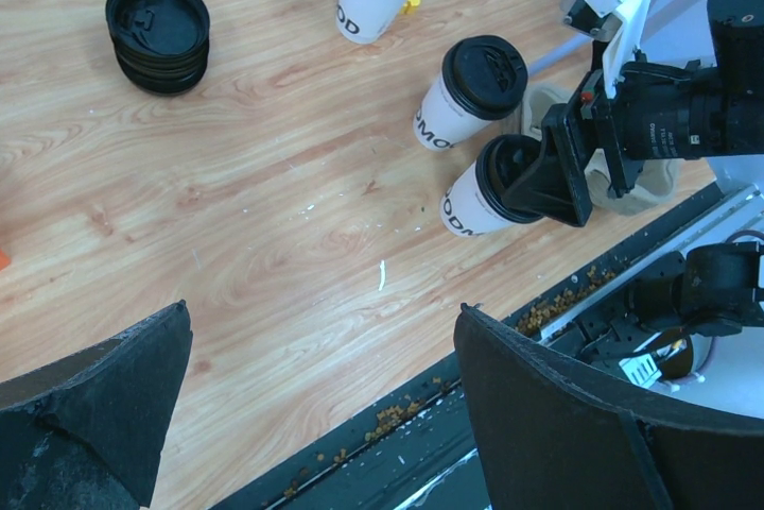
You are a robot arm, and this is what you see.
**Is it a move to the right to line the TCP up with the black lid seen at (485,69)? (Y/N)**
Y.

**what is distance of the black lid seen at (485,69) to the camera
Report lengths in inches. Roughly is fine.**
Roughly 18 in.

